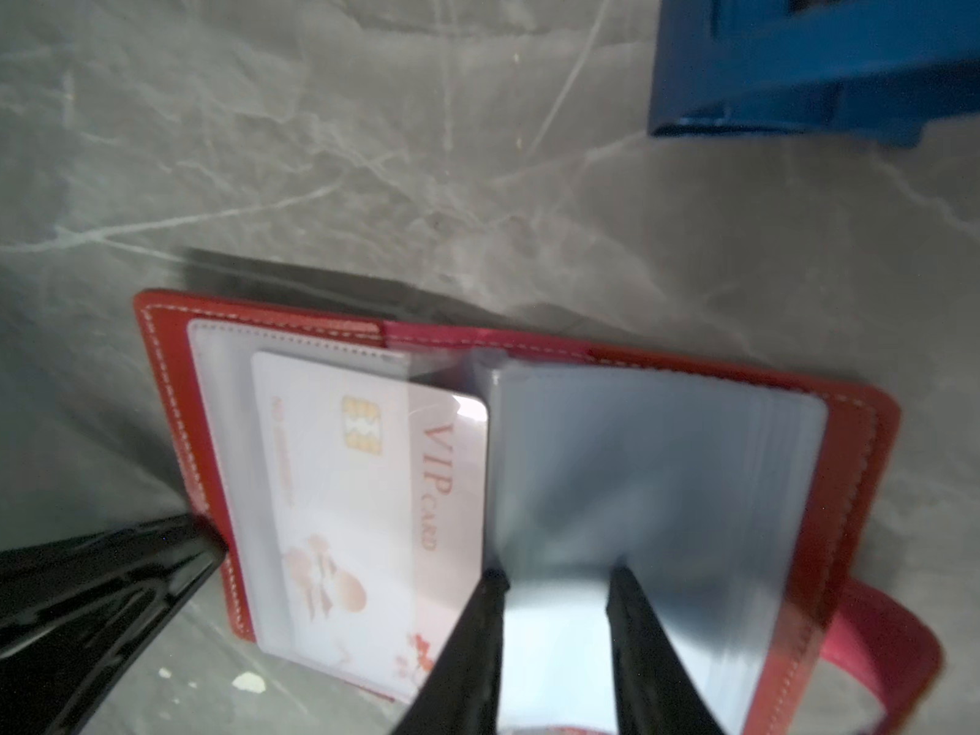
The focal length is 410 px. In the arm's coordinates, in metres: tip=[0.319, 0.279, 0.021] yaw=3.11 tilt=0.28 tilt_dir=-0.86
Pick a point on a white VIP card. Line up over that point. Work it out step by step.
White VIP card: at (376, 445)
Where the gripper would land: (540, 594)
Error right in the image ≈ -0.038 m
Error up in the image ≈ 0.033 m
Image right, in the arm's axes = (cos(yaw), sin(yaw)) = (cos(3.11), sin(3.11)) = (-1.000, 0.032)
Image up, in the arm's axes = (-sin(yaw), cos(yaw)) = (-0.032, -1.000)
Move = error right × image right + error up × image up = -0.038 × (-1.000, 0.032) + 0.033 × (-0.032, -1.000) = (0.037, -0.034) m
New position = tip + move = (0.319, 0.279) + (0.037, -0.034) = (0.356, 0.245) m
Length of the move = √(0.037² + (-0.034)²) = 0.050 m
Lined up before moving (within 0.02 m)? 0.050 ≥ 0.02, so no
